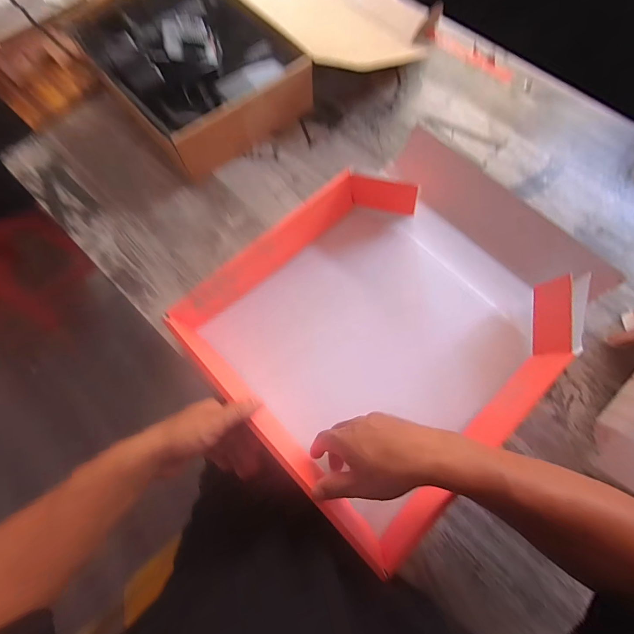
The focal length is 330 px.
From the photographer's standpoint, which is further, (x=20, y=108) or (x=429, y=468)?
(x=20, y=108)

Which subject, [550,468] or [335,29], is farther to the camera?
[335,29]

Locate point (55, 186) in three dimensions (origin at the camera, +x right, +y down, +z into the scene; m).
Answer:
(-0.443, -0.221, 0.563)

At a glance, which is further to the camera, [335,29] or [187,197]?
[335,29]

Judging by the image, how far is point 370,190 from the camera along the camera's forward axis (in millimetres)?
480

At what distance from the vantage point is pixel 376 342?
0.477 m

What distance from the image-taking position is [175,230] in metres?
0.523

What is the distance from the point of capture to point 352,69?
0.523 m

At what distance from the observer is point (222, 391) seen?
1.209ft

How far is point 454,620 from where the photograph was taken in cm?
34.9

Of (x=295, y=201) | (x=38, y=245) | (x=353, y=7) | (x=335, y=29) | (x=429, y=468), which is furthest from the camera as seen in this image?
(x=38, y=245)

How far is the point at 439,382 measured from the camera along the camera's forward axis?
45.3cm

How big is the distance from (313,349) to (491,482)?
0.271 meters

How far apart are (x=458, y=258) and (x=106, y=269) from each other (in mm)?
529

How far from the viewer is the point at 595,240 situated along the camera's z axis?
49.8 centimetres

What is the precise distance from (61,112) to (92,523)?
2.374 feet

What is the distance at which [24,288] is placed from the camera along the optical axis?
1329 mm

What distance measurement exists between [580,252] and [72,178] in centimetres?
79.2

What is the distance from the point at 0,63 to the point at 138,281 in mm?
561

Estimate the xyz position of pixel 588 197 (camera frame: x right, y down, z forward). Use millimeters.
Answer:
(431, -188, 520)

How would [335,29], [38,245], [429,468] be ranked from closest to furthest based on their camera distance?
1. [429,468]
2. [335,29]
3. [38,245]

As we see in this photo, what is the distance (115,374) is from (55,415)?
26.2cm

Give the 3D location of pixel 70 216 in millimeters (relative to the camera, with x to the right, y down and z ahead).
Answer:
(-400, -163, 538)
